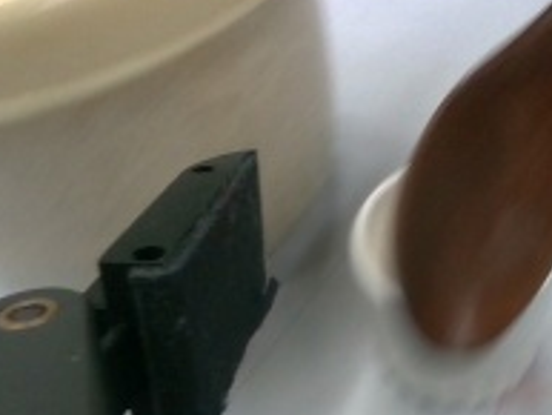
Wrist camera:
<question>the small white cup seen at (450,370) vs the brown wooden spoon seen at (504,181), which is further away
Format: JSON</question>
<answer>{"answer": "small white cup"}</answer>
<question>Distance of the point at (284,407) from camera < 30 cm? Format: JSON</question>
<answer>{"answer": true}</answer>
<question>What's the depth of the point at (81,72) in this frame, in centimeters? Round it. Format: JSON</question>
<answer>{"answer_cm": 16}</answer>
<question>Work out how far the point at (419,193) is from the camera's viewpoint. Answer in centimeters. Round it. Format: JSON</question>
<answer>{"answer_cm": 16}</answer>
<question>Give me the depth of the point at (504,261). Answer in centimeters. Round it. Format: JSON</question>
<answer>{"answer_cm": 16}</answer>
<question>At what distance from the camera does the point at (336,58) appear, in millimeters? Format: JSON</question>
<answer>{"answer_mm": 363}</answer>
